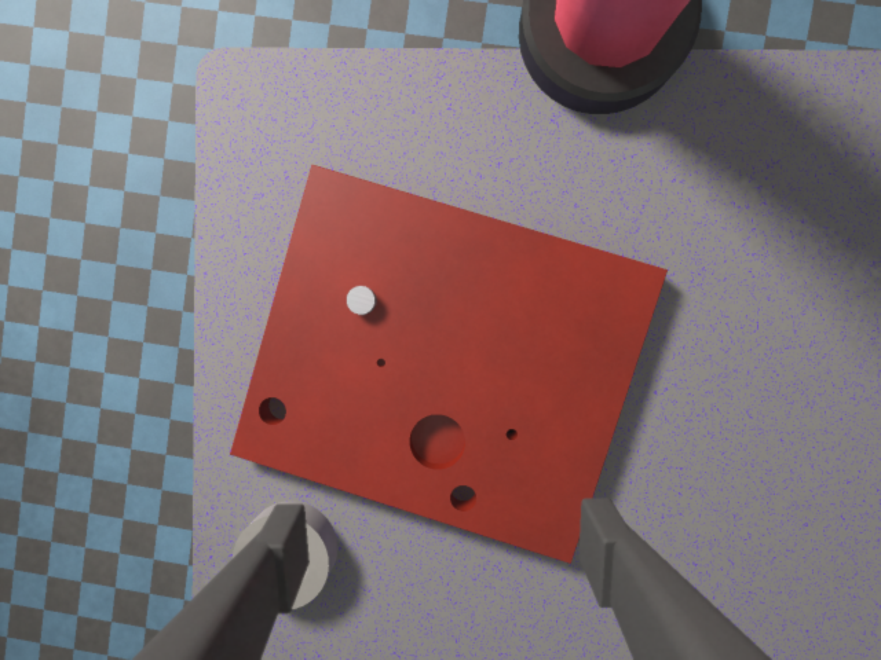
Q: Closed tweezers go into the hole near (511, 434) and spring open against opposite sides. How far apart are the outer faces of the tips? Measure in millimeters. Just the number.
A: 6
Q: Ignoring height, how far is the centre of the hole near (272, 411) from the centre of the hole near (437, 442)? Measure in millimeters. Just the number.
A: 92
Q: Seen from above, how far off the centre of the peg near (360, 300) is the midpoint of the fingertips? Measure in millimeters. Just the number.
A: 75
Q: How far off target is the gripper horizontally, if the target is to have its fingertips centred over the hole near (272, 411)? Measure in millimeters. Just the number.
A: 101
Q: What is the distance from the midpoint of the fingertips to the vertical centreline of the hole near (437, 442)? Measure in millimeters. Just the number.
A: 23
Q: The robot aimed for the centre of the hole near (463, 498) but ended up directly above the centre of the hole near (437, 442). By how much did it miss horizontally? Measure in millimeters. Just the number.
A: 34
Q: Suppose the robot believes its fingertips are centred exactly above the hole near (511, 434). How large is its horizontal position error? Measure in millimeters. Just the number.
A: 34
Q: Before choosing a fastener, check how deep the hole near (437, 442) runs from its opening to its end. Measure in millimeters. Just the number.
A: 10
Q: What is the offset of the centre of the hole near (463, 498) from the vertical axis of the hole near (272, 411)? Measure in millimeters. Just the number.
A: 115
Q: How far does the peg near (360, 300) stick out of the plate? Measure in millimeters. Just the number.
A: 7
